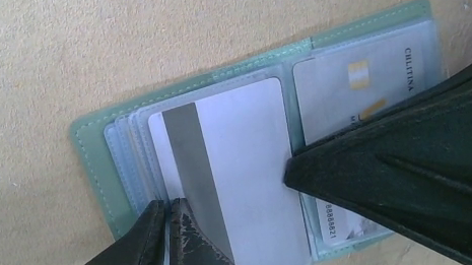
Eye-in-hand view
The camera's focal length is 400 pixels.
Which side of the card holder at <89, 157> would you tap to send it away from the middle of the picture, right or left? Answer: right
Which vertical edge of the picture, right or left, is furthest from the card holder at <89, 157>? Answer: right
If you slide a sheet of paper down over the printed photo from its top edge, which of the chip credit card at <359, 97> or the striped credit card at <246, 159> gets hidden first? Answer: the chip credit card
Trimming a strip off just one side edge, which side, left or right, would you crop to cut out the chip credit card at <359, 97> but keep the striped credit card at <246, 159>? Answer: right
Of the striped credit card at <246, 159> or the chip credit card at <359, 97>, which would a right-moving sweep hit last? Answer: the chip credit card
